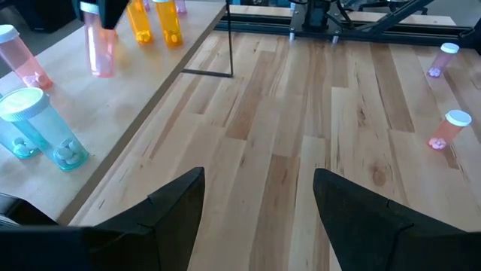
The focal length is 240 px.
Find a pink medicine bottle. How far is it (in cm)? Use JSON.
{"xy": [458, 120], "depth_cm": 32.6}
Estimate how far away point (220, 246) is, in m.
0.291
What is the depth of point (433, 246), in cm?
5.0
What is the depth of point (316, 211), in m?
0.315
